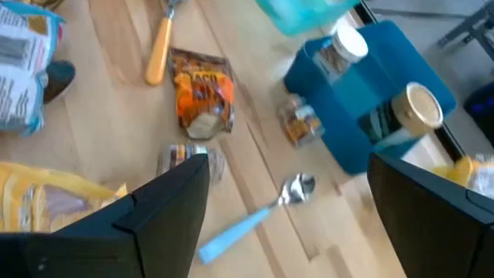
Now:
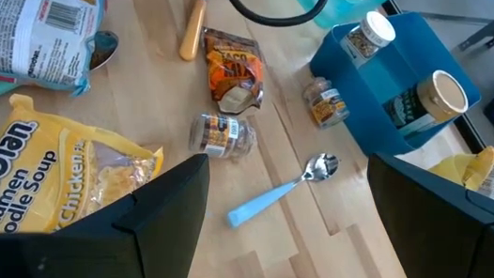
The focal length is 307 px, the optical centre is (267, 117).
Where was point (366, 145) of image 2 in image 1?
[344, 161]
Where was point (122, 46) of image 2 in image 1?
[81, 74]
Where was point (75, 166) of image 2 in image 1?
[22, 219]
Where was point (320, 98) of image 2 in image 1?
[295, 116]
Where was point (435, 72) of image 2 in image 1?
[408, 86]
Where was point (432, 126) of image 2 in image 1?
[407, 139]
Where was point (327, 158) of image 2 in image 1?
[304, 178]
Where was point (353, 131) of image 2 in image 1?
[330, 147]
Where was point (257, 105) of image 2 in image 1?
[228, 129]
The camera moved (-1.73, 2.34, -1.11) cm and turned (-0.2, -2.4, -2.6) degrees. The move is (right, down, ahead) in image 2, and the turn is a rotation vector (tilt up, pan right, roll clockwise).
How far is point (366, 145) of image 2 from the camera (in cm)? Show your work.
In image 1: (344, 161)
Lens distortion: small
Without the rotation = (344, 161) rotated by (0.2, 2.4, 2.6) degrees = (356, 164)
Parallax in y = 164 − 145 = 19 px
Pixels from centre = 164 − 117 = 47 px
Depth = (focal length × move down − pixels from centre × move ahead) ÷ parallax = (307 × 2.34 − 47 × (-1.11)) ÷ 19 = (718.38 − (-52.17)) ÷ 19 = 770.55 ÷ 19 = 40.6 cm
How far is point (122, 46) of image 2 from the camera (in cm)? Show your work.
In image 1: (81, 74)
Lens distortion: small
Without the rotation = (81, 74) rotated by (0.2, 2.4, 2.6) degrees = (100, 66)
Parallax in x = 100 − 122 = -22 px
Pixels from centre = 100 − 267 = -167 px
Depth = (focal length × move right − pixels from centre × move ahead) ÷ parallax = (307 × (-1.73) − (-167) × (-1.11)) ÷ (-22) = (-531.11 − 185.37) ÷ (-22) = -716.48 ÷ (-22) = 32.6 cm
